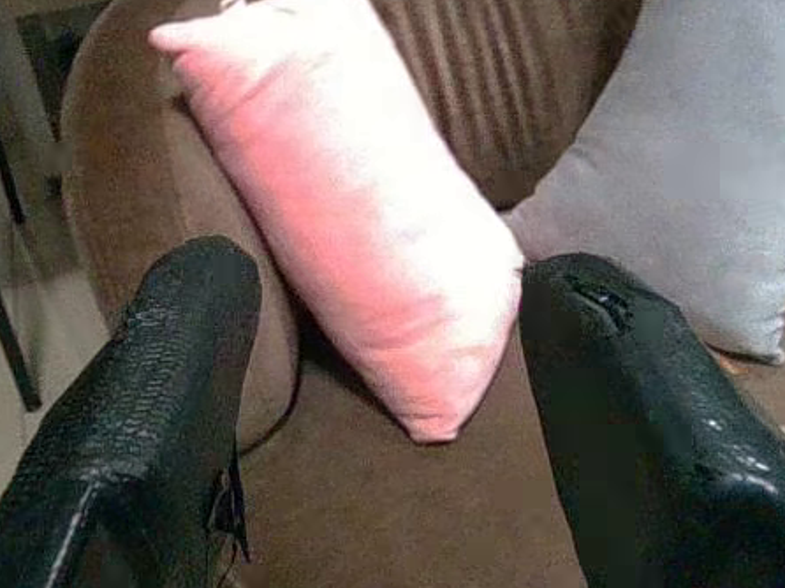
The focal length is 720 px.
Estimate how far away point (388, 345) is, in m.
0.612
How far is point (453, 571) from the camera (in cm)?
54.3
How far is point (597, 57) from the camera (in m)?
0.885
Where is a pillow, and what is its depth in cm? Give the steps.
Location: (379, 227)
Edges: (246, 4), (482, 394)
Size in pixels = sqrt((482 - 246)^2 + (394 - 4)^2) = 456 px
True size: about 39.4 cm
Depth = focal length * true size / size in pixels = 720 * 39.4 / 456 = 62.2 cm
